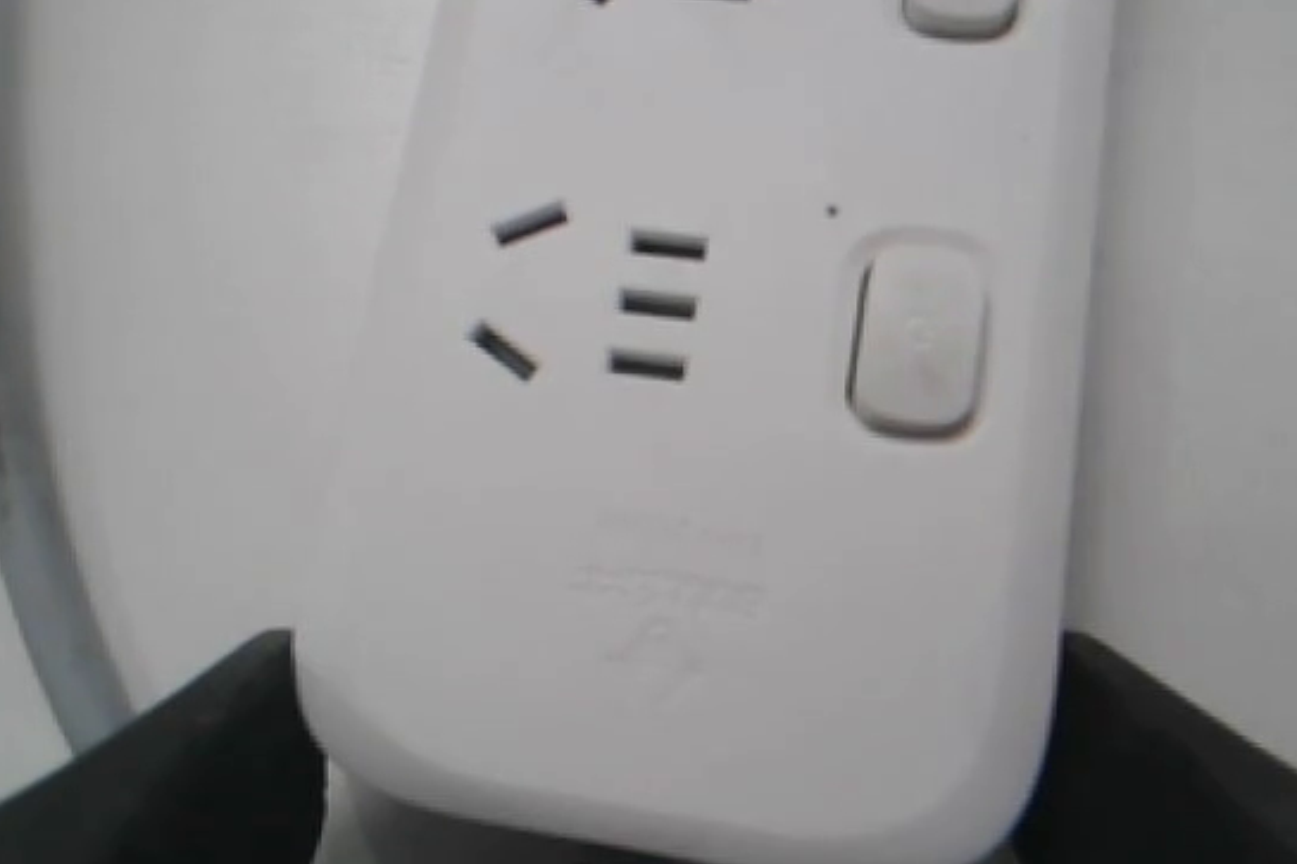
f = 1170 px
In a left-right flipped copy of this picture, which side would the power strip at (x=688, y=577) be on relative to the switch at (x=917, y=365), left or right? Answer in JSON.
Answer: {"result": "right"}
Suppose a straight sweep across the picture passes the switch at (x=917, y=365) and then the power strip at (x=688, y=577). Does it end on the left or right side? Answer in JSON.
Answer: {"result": "left"}
